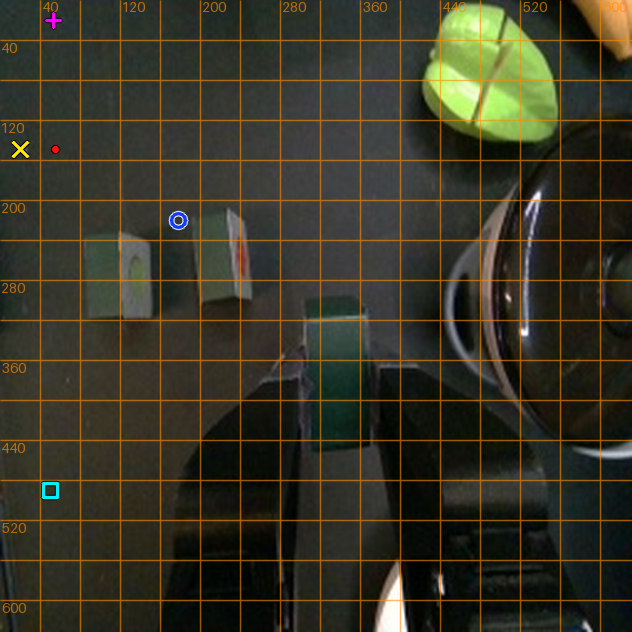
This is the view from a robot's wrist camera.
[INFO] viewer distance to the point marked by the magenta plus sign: 27.5 cm.
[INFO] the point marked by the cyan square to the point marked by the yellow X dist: 18.0 cm.
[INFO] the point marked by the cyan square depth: 26.1 cm.
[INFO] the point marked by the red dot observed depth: 27.1 cm.
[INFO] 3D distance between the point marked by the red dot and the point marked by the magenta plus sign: 7.0 cm.
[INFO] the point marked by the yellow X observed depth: 27.2 cm.
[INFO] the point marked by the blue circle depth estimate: 26.5 cm.
